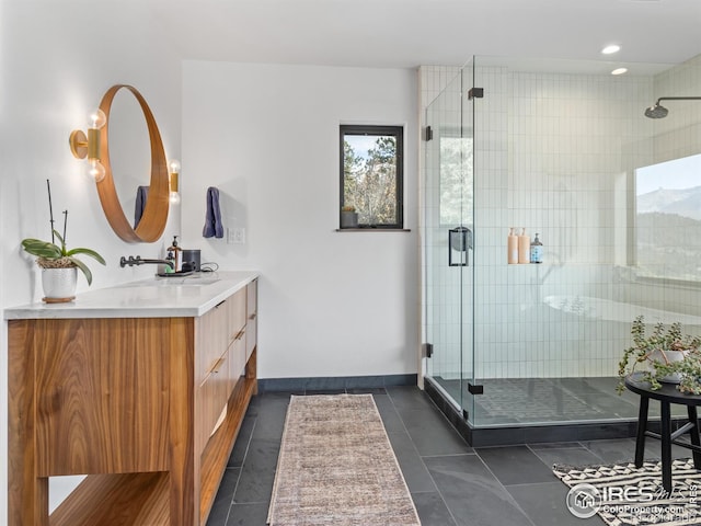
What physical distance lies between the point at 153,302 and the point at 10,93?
83cm

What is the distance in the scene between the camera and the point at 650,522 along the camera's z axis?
1608 millimetres

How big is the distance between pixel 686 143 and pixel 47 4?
11.1 ft

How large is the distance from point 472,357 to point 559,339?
64 cm

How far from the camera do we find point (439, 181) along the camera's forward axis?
306cm

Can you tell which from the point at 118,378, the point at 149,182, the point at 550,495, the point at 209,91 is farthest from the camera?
the point at 209,91

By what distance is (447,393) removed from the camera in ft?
9.16

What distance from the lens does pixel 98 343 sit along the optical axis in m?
1.35

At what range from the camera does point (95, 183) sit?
6.25ft

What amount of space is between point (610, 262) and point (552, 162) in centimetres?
73

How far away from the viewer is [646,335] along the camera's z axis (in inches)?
105

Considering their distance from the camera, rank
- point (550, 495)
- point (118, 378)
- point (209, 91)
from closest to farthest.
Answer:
point (118, 378) → point (550, 495) → point (209, 91)

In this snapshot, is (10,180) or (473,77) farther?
(473,77)

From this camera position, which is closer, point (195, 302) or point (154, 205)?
point (195, 302)

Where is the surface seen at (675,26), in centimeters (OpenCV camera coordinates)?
(204, -148, 262)

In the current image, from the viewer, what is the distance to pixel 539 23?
2592 millimetres

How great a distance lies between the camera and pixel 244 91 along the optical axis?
125 inches

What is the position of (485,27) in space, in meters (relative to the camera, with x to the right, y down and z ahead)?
(0.86, -1.50, 2.66)

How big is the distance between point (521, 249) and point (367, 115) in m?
1.56

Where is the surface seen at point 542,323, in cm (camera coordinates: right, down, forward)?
(124, 39, 270)

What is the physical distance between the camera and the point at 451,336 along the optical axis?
288 centimetres

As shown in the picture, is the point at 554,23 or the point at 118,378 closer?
the point at 118,378

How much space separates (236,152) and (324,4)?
1.25 m
